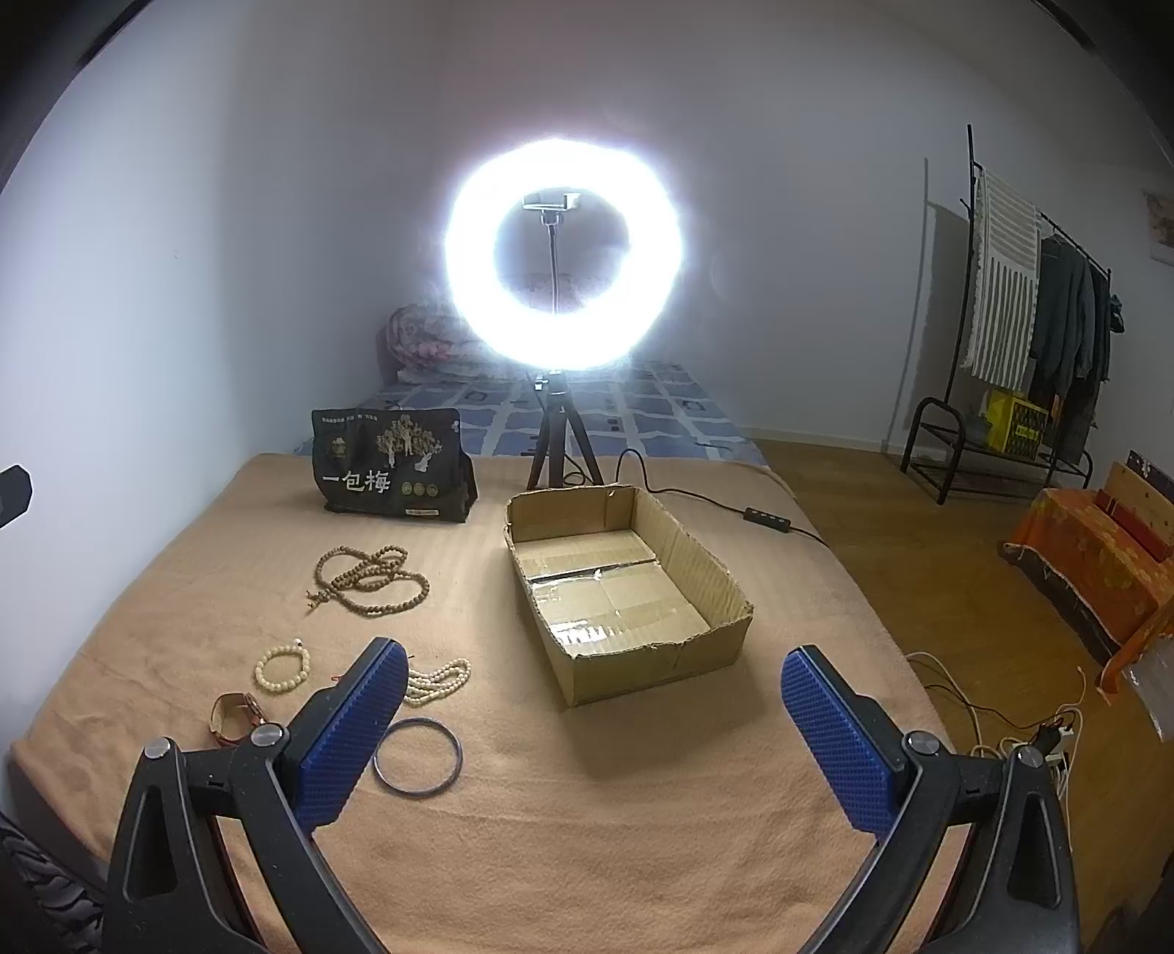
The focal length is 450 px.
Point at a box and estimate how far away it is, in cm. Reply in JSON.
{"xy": [633, 604], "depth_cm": 44.9}
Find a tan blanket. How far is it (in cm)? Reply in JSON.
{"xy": [674, 816], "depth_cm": 25.7}
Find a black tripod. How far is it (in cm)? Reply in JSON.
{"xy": [560, 412], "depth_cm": 56.0}
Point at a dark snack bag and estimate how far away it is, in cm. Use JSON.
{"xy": [376, 461], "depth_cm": 56.2}
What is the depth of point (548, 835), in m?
0.243
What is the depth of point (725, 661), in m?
0.374
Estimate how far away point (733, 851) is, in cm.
22.9
